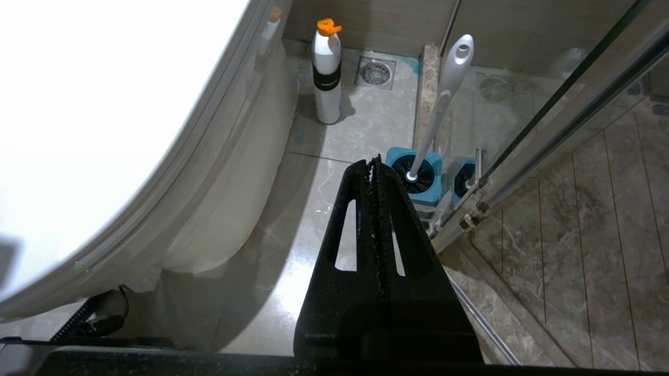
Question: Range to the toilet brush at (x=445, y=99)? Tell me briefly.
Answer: The toilet brush at (x=445, y=99) sits about 0.405m away.

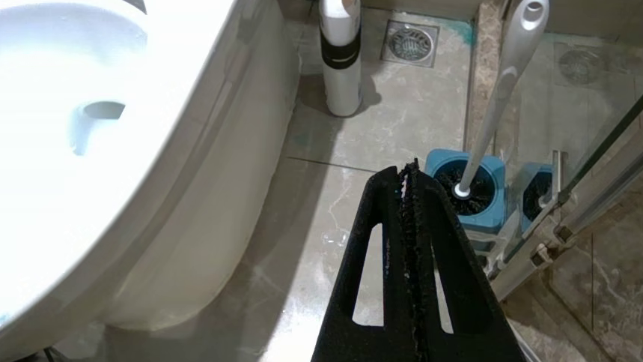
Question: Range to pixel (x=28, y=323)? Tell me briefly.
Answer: Pixel (x=28, y=323) sits about 0.321m away.

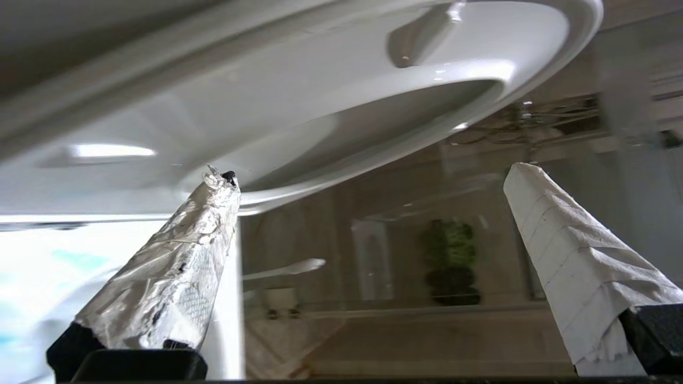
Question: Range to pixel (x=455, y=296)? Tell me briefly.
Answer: Pixel (x=455, y=296) sits about 1.653m away.

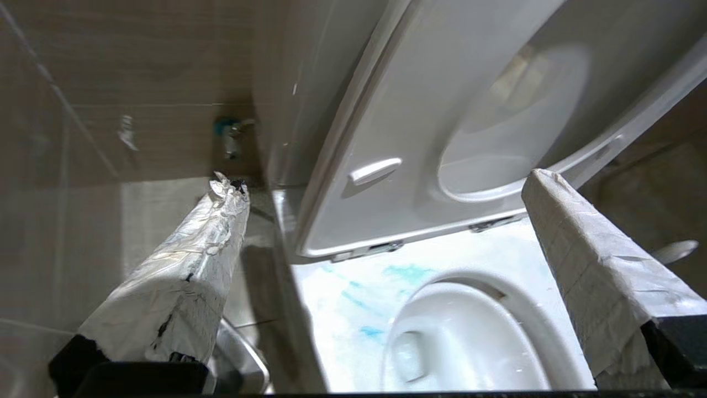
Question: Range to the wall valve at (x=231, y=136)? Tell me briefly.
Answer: The wall valve at (x=231, y=136) sits about 0.709m away.

